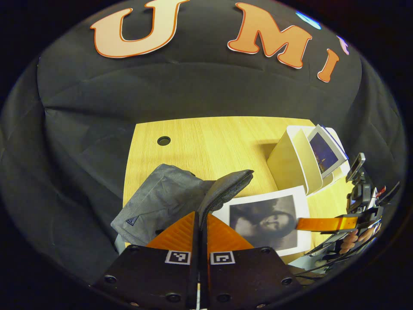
Guess how far the counter at <208, 142> is from the lens.
A) 13.1 in
B) 22.7 in
C) 39.3 in
B

Guess how far the bookshelf at <294, 161> is from the lens.
A) 9.3 in
B) 22.8 in
C) 6.0 in
D) 14.6 in
D

Guess how far the point at <294, 150> is from the lens.
A) 70.0 in
B) 31.9 in
C) 6.6 in
D) 14.5 in
D

Guess how far the point at <178, 136> is from the lens.
A) 50.7 in
B) 23.1 in
B

Guess how far the point at <100, 115> is from the lens.
A) 8.9 in
B) 19.3 in
B

Guess how far the point at <213, 103> is from the lens.
A) 33.1 in
B) 23.5 in
B

